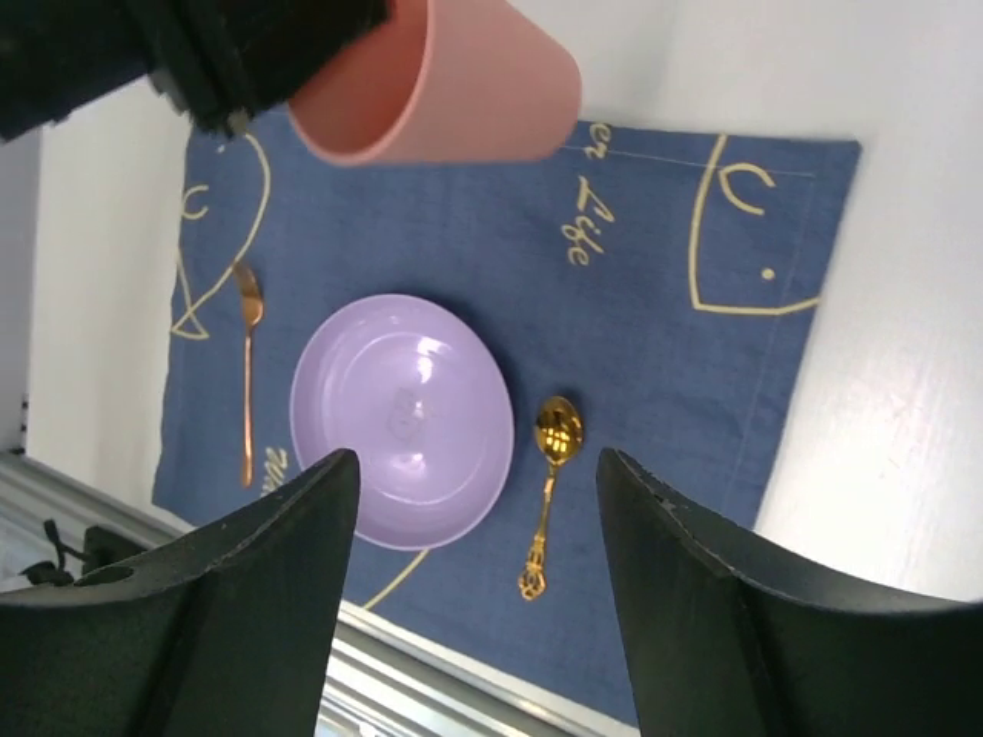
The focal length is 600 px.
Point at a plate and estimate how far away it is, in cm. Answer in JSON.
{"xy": [397, 384], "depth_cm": 48.5}
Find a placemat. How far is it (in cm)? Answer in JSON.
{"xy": [636, 272], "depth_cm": 40.7}
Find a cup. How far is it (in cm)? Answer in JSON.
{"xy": [458, 80], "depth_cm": 22.3}
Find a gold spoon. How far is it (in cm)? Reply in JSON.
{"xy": [558, 423], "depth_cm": 42.5}
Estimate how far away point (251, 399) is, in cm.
55.1
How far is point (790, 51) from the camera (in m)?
0.360
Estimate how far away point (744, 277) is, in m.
0.378
